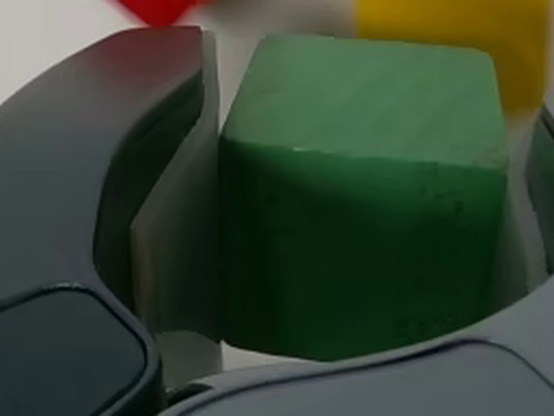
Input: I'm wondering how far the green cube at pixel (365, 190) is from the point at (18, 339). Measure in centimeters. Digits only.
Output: 6
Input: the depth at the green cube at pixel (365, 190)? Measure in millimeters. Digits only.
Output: 114
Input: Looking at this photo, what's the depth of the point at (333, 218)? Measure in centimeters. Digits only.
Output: 12
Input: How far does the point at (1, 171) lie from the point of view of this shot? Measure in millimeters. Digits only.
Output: 90
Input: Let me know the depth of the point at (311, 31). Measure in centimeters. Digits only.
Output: 21
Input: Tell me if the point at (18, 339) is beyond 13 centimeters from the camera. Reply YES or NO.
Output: NO
